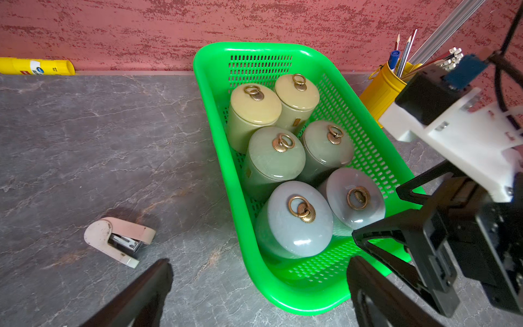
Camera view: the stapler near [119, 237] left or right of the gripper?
left
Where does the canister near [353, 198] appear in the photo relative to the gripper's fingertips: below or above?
above
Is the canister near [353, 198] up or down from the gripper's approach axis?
down
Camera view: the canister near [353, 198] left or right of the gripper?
right
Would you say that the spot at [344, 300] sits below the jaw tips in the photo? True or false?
true
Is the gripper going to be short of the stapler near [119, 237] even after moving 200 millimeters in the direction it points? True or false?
false
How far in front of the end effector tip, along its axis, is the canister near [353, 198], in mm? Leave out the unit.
124
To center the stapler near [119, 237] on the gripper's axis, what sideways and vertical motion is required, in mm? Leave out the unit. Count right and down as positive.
-168, 87
